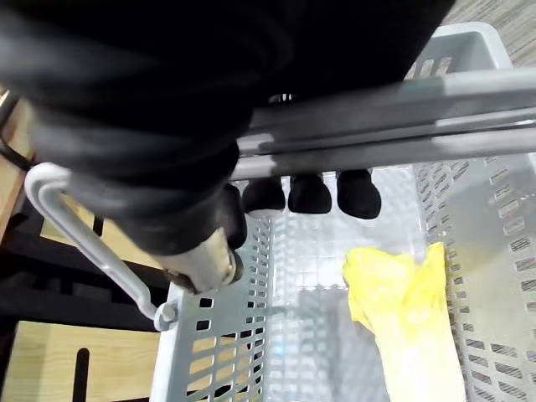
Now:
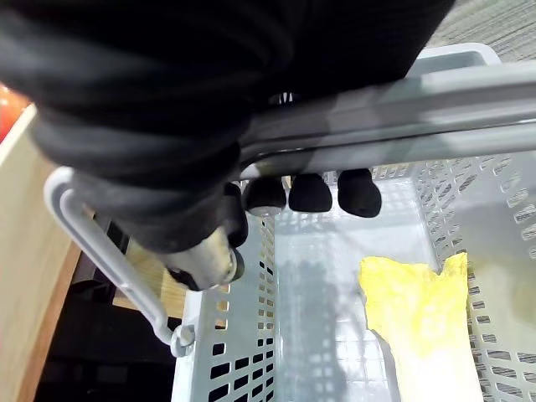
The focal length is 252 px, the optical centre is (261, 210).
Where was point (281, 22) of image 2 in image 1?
on the gripper
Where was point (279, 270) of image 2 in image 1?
hidden
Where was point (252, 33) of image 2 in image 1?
on the gripper
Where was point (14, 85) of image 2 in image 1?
on the gripper
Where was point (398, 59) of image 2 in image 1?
on the gripper
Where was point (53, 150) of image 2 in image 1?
on the gripper
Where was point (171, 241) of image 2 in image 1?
on the gripper
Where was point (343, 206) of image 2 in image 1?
on the gripper
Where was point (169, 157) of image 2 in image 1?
on the gripper
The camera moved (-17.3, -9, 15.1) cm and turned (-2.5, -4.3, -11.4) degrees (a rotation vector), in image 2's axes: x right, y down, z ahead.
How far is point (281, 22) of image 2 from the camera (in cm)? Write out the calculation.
Match in image 1: it moves with the camera, so can't triangulate
Depth ~ 4.5 cm
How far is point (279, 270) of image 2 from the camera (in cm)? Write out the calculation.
Match in image 1: hidden, so can't triangulate
Depth ~ 34.5 cm
